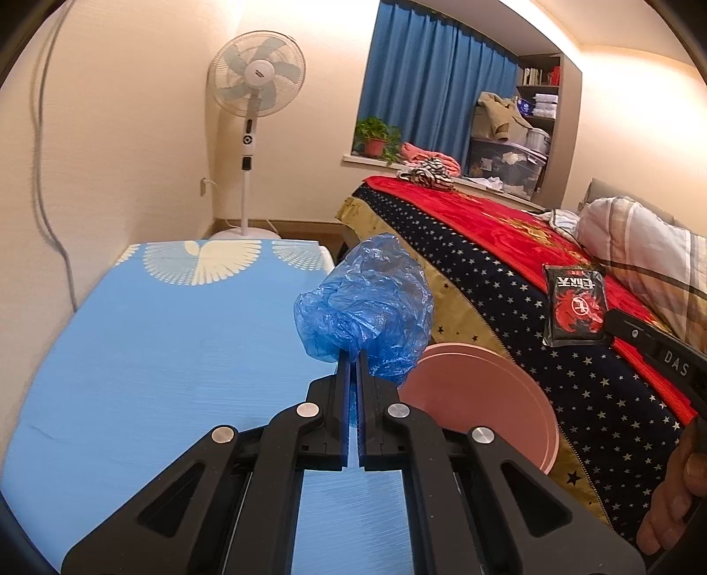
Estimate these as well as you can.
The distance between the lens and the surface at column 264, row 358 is 309 millimeters.
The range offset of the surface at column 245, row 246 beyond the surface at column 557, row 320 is 382 millimeters.
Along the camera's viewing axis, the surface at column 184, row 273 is 438 millimeters out.
